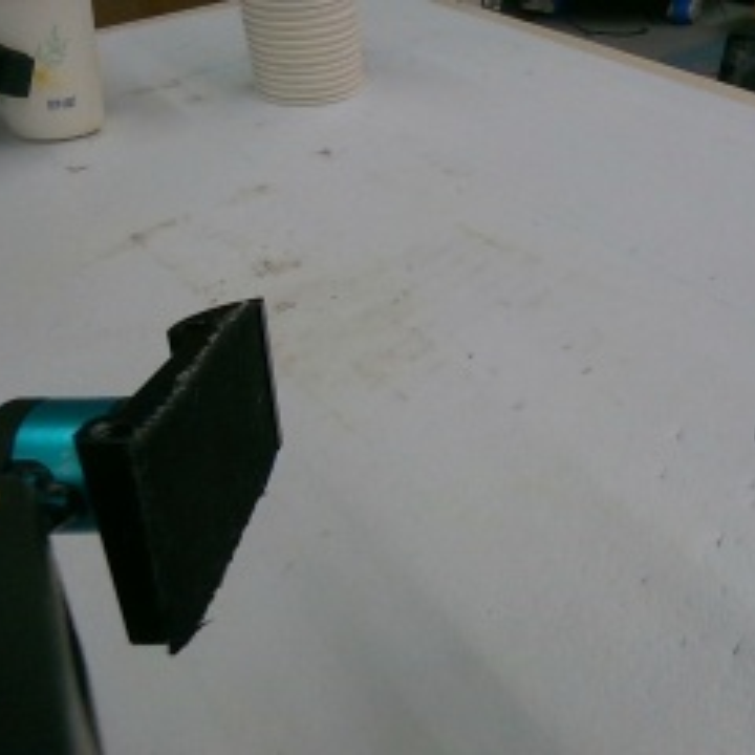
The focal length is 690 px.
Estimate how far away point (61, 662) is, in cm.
5.0
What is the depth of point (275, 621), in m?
0.18
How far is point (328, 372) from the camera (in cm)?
25.6
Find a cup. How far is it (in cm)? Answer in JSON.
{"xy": [306, 42], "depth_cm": 41.9}
